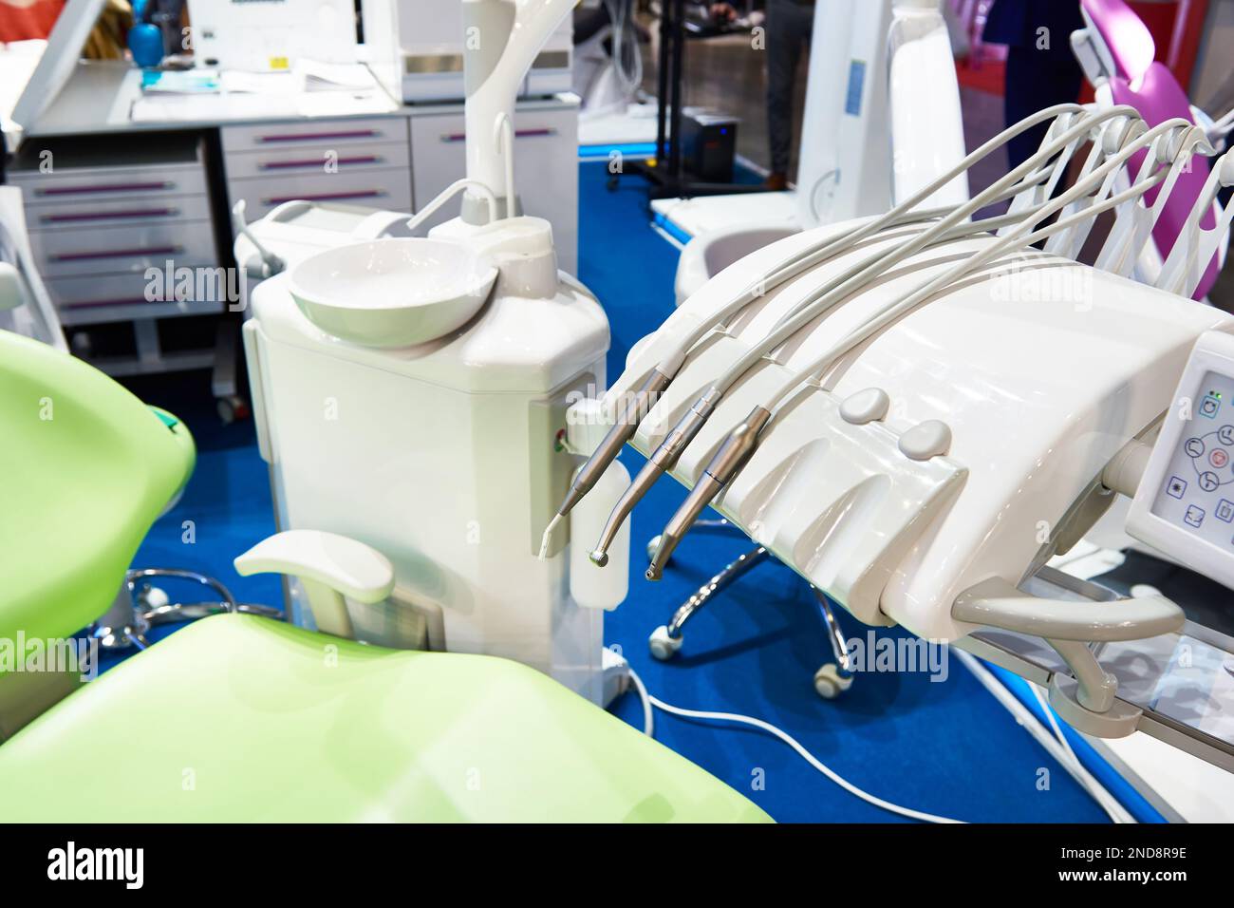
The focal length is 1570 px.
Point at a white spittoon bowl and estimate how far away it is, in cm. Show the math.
Position in the image: (391, 290)
Opposite edges: (292, 294), (495, 279)
Apparent span = sqrt((495 - 292)^2 + (294 - 279)^2) = 204 px
True span: about 26.0 cm
Depth = focal length * true span / apparent span = 1570 * 26.0 / 204 = 200.1 cm
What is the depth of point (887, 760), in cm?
250.2
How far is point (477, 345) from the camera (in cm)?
198.6
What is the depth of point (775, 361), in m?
1.489
